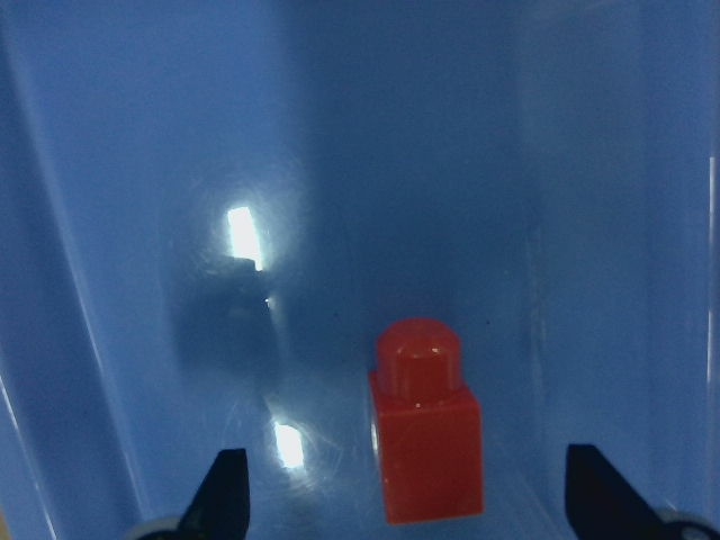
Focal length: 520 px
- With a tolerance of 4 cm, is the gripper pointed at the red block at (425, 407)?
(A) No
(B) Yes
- (B)
